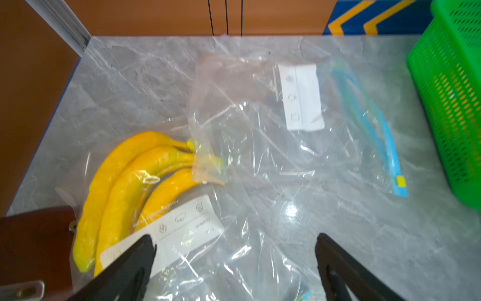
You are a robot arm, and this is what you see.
Centering the tool tip on the yellow banana located at (157,162) calls for a sideways translation of 11.0 centimeters to the left.
In the pointing direction, the distance still to close between the jaws and the yellow banana located at (157,162) is 14.2 centimeters.
